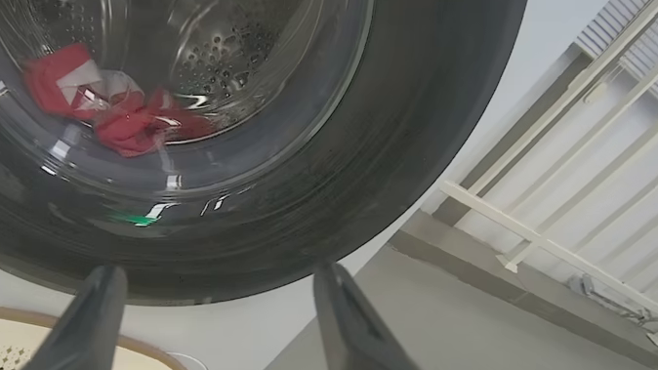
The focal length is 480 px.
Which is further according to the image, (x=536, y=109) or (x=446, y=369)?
(x=536, y=109)

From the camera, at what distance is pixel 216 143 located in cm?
46.9

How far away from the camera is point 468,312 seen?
1637mm

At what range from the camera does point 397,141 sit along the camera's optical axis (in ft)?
1.30

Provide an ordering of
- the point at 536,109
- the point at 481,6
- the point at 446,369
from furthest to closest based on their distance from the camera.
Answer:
the point at 536,109, the point at 446,369, the point at 481,6

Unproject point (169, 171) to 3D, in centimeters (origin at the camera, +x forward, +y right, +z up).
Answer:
(43.3, -14.9, 1.3)

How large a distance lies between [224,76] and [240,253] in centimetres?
17.3

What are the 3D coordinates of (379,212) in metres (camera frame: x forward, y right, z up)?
(0.420, 0.041, -0.025)

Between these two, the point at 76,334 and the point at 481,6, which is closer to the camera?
the point at 76,334

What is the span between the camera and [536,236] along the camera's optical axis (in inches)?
73.56

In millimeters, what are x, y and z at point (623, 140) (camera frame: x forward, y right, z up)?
(1778, 936, 136)

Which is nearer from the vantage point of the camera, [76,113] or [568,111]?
[76,113]

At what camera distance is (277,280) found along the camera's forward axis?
43.3cm

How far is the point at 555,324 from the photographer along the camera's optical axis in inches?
78.14

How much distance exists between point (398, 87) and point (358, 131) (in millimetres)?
43

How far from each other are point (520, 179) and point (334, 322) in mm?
1879

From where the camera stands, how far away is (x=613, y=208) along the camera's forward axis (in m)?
1.92

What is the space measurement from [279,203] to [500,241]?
1710 mm

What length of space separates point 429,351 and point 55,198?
1.10m

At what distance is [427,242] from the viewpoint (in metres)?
1.72

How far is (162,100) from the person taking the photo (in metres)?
0.46

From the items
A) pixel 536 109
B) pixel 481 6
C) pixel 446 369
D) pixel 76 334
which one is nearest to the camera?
pixel 76 334

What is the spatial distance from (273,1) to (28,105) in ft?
0.77
